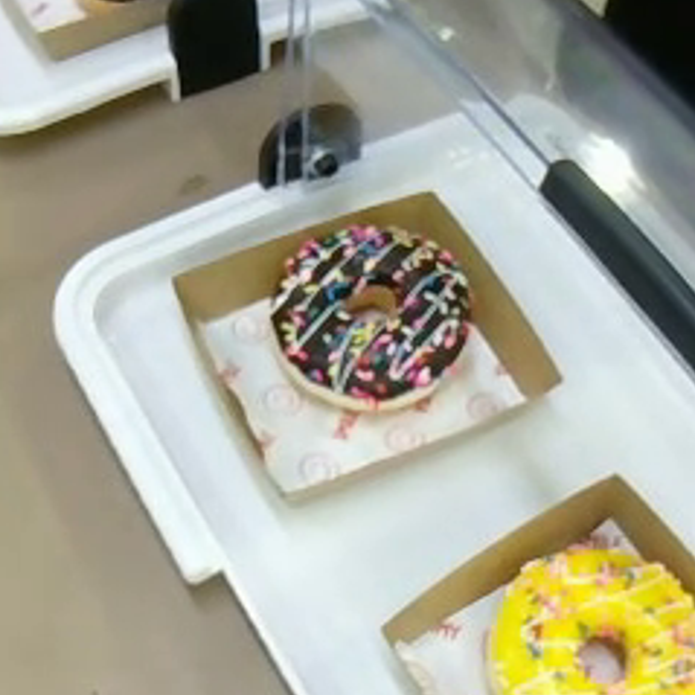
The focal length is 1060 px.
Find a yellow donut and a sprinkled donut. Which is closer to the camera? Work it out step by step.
Yellow donut: at (585, 597), depth ≈ 41.8 cm
Sprinkled donut: at (370, 306), depth ≈ 47.9 cm
Compare the depths: 41.8 < 47.9
Closer to the camera: yellow donut
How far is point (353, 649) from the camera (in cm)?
43.3
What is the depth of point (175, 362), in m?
0.49
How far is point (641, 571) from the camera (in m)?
0.43
